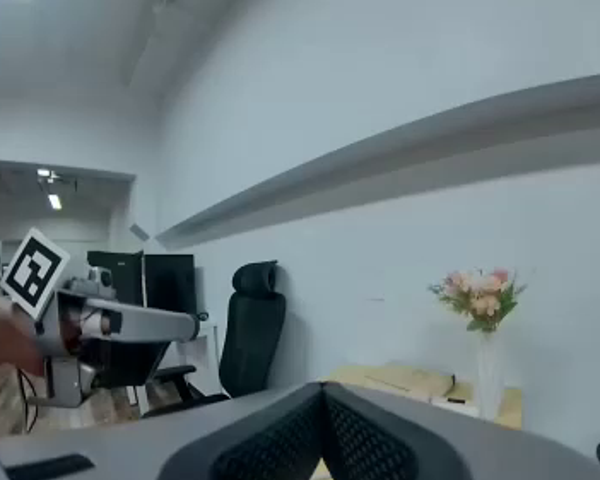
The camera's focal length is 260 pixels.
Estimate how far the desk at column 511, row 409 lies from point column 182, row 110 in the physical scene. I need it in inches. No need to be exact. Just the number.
112
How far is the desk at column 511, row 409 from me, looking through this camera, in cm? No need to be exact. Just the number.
42
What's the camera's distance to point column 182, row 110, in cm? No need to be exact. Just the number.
217
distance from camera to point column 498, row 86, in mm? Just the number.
459
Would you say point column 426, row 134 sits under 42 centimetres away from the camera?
No.
